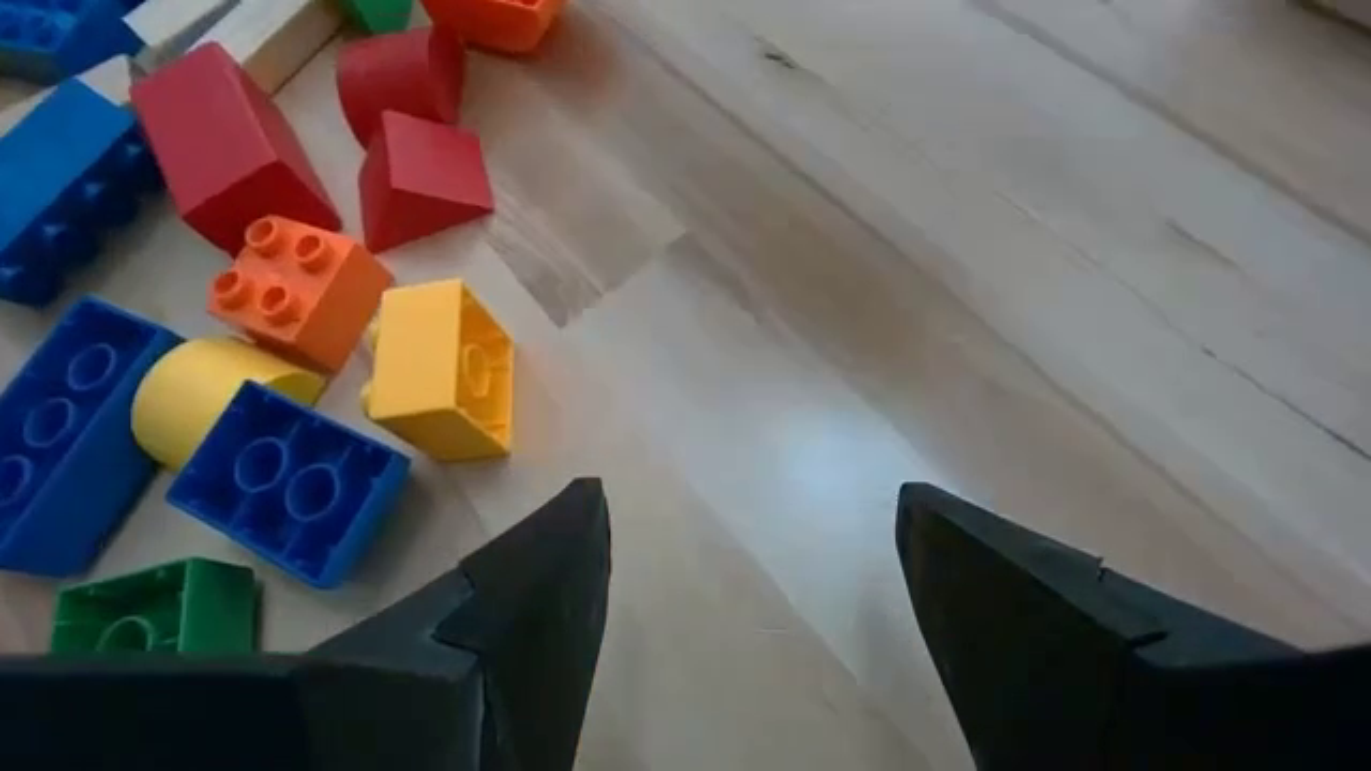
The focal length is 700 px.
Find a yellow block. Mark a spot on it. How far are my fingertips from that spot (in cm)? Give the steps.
Where the fingertips would meet: pixel (765, 510), depth ≈ 10.9 cm
Yellow block: pixel (440, 371), depth ≈ 14.8 cm
Forward = object depth − fingertip depth = 14.8 − 10.9 = 3.9 cm
Right of the fingertips ≈ -6.5 cm
Down from the fingertips ≈ -2.2 cm
Total distance = √(forward² + right² + down²) = √(3.9² + (-6.5)² + (-2.2)²) = 7.9 cm
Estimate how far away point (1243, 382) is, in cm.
15.1
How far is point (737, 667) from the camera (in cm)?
14.6
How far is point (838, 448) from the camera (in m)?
0.16
